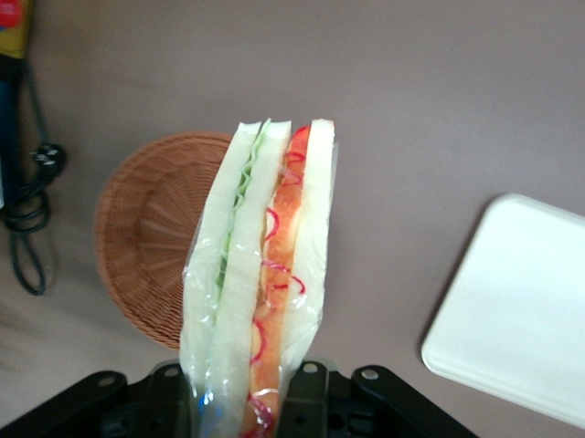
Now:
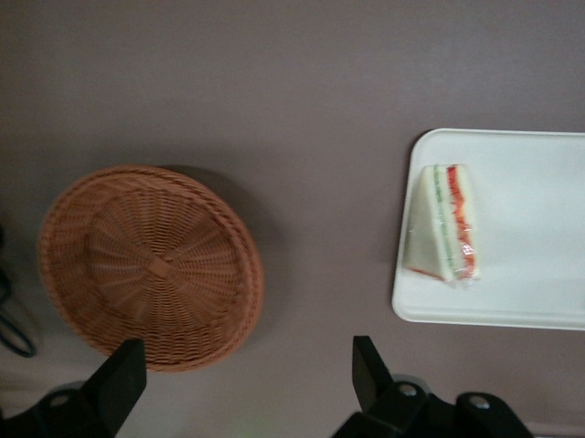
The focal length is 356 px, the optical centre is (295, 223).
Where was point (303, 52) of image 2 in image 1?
[419, 90]
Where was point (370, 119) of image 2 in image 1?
[458, 168]
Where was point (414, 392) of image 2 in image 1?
on the gripper
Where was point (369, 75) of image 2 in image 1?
[470, 129]
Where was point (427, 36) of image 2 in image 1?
[532, 112]
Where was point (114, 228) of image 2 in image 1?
[181, 192]
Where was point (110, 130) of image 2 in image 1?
[213, 101]
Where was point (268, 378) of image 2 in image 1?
hidden
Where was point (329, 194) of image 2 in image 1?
[397, 225]
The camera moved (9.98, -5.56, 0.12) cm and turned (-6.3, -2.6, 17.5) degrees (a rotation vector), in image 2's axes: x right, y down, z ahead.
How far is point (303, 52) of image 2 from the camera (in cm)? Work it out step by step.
Same point in image 1: (419, 90)
Lens distortion: small
Corrected for the turn = (419, 90) rotated by (6.3, 2.6, -17.5) degrees = (389, 5)
Disparity in x = 389 - 303 = 86 px
Pixels from centre = 389 - 295 = 94 px
Depth = (focal length * move right - pixels from centre * move ahead) / disparity = (356 * 9.98 - 94 * 0.12) / 86 = (3552.88 - 11.28) / 86 = 3541.6 / 86 = 41.2 cm
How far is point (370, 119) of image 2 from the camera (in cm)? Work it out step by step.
Same point in image 1: (458, 168)
Lens distortion: small
Corrected for the turn = (458, 168) rotated by (6.3, 2.6, -17.5) degrees = (452, 74)
Disparity in x = 452 - 370 = 82 px
Pixels from centre = 452 - 295 = 157 px
Depth = (focal length * move right - pixels from centre * move ahead) / disparity = (356 * 9.98 - 157 * 0.12) / 82 = (3552.88 - 18.84) / 82 = 3534.04 / 82 = 43.1 cm
